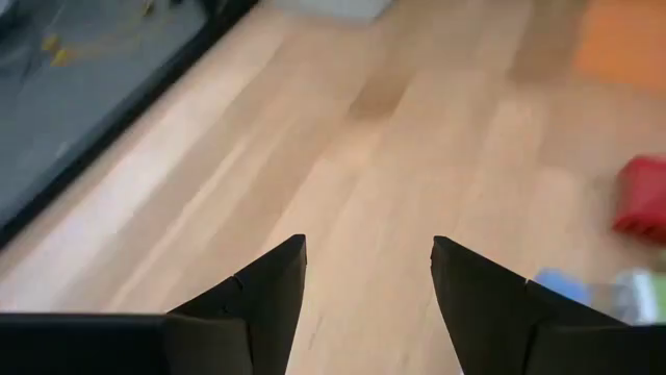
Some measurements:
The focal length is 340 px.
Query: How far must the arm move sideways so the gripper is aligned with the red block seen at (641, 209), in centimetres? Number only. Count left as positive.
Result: -19.9
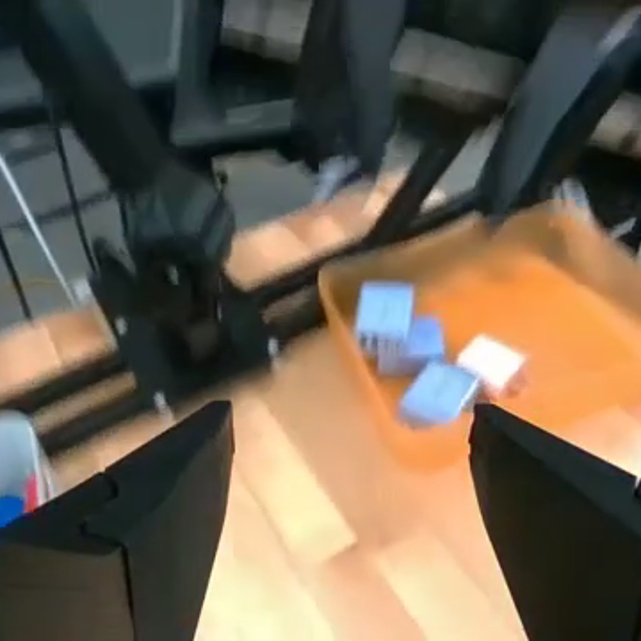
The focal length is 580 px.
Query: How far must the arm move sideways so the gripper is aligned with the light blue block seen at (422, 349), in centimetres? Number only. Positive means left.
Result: -9.4
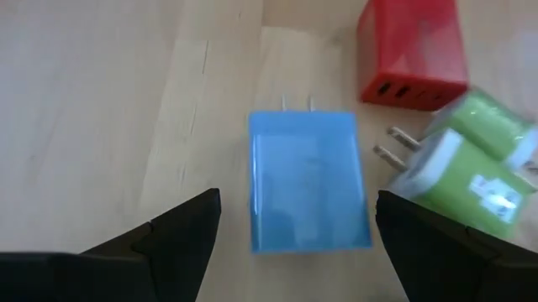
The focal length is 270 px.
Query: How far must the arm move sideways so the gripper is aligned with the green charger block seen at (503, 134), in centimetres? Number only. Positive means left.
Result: -8.8
